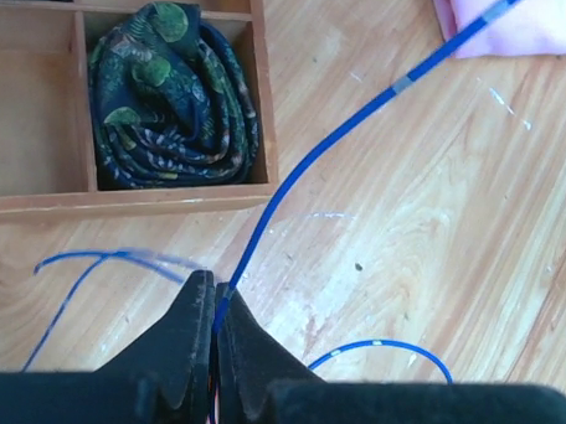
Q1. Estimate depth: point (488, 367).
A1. The image puts point (488, 367) at a depth of 36.2 cm.

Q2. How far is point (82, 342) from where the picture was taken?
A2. The z-distance from the camera to point (82, 342) is 25.6 cm.

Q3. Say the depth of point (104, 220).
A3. The range from the camera to point (104, 220) is 26.7 cm.

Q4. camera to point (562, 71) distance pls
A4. Point (562, 71) sits 42.5 cm from the camera.

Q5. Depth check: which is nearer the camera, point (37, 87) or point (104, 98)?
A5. Of point (37, 87) and point (104, 98), the one in front from the camera's view is point (104, 98).

